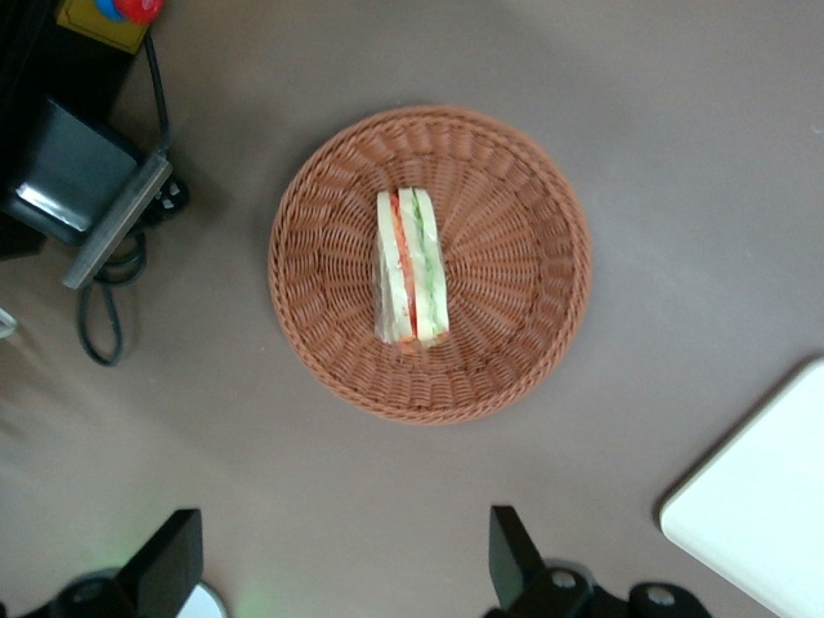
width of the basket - 29.1 cm
